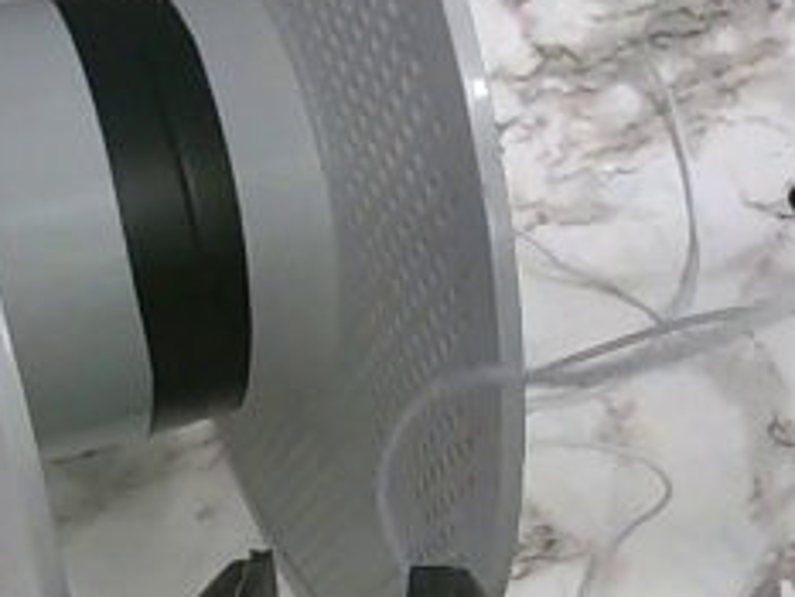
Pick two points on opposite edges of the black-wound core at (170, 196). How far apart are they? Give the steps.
Real size ≈ 1.8 cm
Edge pixels: (122, 208), (232, 182)
Size in pixels = √((232 - 122)² + (208 - 182)²) = 113 px
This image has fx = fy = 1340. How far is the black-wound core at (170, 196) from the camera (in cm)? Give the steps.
Depth = focal length × real size / size in pixels = 1340 × 1.8 / 113 = 21.3 cm
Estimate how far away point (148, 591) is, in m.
0.356
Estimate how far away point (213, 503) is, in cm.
35.9
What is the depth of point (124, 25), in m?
0.216
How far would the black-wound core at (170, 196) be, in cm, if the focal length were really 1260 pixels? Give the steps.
Depth = focal length × real size / size in pixels = 1260 × 1.8 / 113 = 20.1 cm
